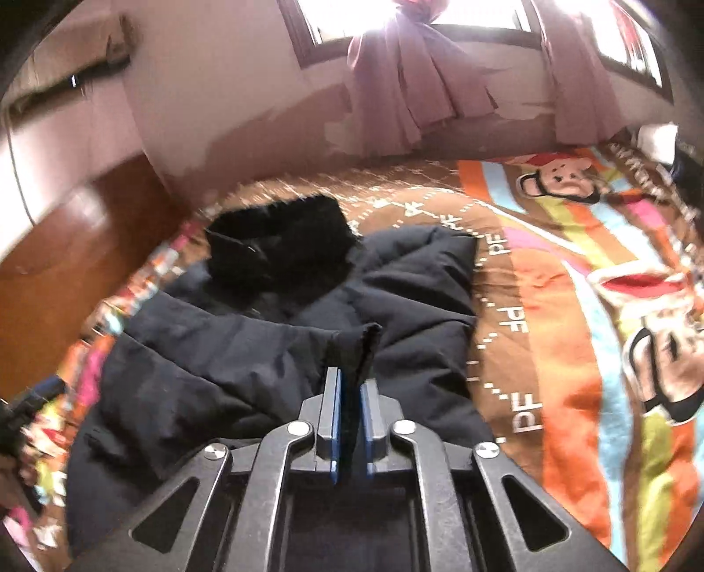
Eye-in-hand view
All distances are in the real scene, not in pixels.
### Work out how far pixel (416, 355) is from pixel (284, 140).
Approx. 40.4 inches

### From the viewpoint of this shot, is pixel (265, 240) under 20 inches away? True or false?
True

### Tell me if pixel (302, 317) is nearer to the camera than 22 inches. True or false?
True

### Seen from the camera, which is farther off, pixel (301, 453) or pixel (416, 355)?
Pixel (416, 355)

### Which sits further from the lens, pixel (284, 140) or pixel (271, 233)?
Pixel (284, 140)

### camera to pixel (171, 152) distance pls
Approx. 37.0 inches

